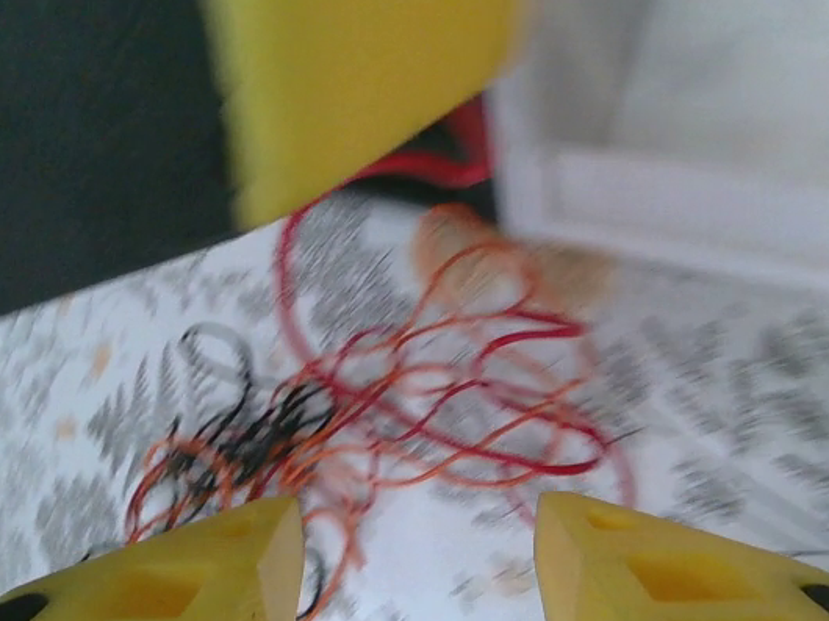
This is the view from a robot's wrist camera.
Input: Question for the scene: gripper goes 190 mm ahead in its facing direction — is the white bin located at (699,110) still beyond it?
Output: no
Input: Which side would I find the white bin located at (699,110) on relative to my fingers, left or right? Tell me briefly.
Output: It's right for the white bin located at (699,110).
Input: Give the lateral move that would center the gripper on the adjoining yellow bin located at (355,25). Tell me briefly.
Output: About 6 mm to the left, I think.
